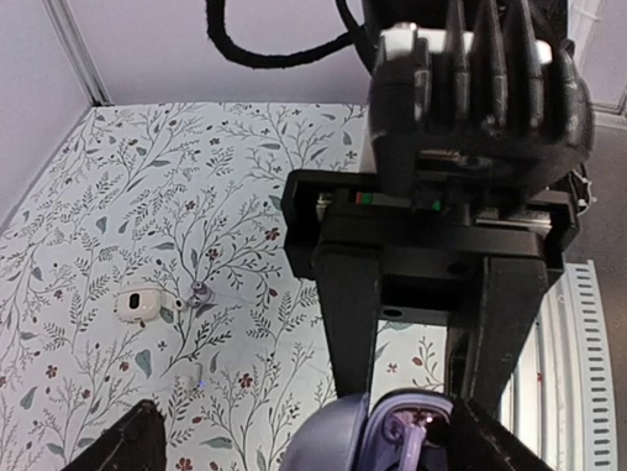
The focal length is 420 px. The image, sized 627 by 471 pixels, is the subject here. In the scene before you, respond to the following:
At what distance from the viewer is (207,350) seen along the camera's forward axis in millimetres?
417

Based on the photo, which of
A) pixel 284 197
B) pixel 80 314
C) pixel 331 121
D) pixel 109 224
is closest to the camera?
pixel 284 197

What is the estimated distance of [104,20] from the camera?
0.638 metres

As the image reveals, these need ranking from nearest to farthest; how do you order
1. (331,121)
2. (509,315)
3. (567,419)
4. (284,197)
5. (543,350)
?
(509,315), (284,197), (567,419), (543,350), (331,121)

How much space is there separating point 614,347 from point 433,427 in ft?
1.323

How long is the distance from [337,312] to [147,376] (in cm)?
35.9

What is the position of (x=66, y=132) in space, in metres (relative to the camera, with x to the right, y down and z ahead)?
(-0.472, -0.190, 0.692)

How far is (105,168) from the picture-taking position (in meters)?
0.610

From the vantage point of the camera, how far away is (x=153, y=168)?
0.596m

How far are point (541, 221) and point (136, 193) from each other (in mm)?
556

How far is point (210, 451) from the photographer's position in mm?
354

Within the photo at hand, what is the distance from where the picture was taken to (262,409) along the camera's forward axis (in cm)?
37.6

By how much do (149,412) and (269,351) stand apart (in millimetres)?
333

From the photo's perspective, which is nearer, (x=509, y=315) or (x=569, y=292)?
(x=509, y=315)

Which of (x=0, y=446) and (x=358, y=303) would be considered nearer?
(x=358, y=303)

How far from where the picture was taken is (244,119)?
643 mm

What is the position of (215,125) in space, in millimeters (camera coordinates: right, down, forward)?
(-156, -174, 642)

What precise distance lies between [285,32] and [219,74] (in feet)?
0.519

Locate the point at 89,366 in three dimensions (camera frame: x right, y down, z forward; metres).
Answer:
(-0.249, 0.149, 0.411)

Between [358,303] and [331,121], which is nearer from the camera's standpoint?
[358,303]

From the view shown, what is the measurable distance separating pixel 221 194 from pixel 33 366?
1.083 ft

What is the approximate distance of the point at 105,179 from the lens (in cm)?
59.3

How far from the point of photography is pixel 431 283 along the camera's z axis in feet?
0.489
